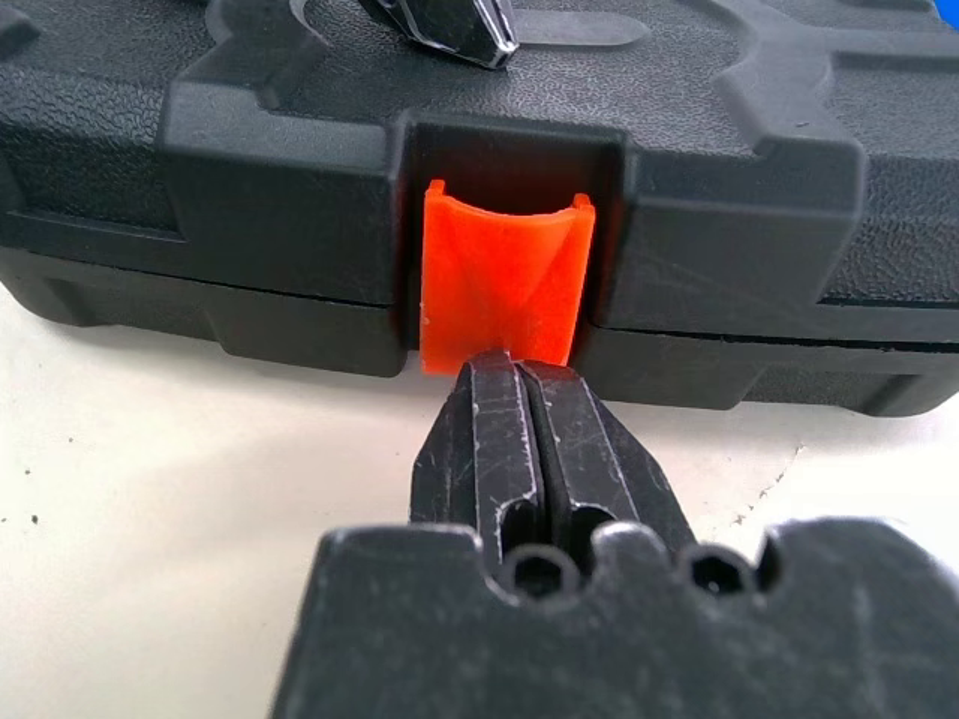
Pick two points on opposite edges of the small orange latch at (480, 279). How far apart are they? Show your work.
Actual size: about 2.6 cm
Endpoints: (423, 275), (581, 287)
Size in pixels = sqrt((581 - 423)^2 + (287 - 275)^2) = 158 px
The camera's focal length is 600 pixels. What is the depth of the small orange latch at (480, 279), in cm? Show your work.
Distance from the camera = focal length * actual size / size in pixels = 600 * 2.6 / 158 = 9.9 cm
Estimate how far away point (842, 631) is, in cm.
4.0
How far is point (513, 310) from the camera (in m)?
0.096
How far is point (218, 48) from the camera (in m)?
0.107
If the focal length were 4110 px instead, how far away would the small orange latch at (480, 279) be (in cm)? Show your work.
Distance from the camera = focal length * actual size / size in pixels = 4110 * 2.6 / 158 = 67.6 cm
